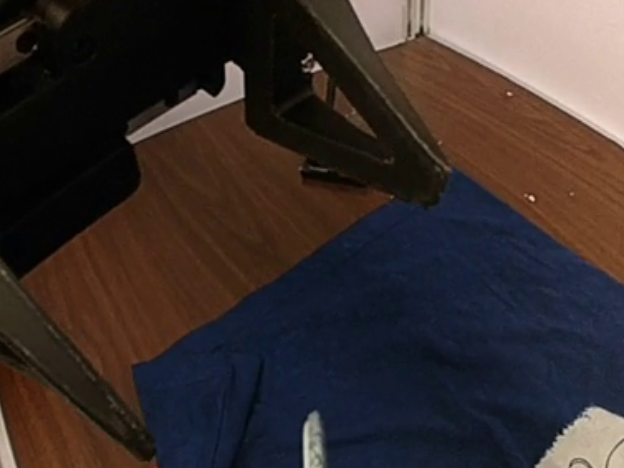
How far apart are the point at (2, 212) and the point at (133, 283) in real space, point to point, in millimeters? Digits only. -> 373
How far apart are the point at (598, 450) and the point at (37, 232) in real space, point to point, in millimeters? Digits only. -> 371
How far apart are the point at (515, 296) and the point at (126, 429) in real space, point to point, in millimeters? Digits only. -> 411
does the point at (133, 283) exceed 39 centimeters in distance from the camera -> Yep
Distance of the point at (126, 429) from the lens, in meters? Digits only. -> 0.087
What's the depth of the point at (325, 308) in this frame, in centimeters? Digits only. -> 45.1
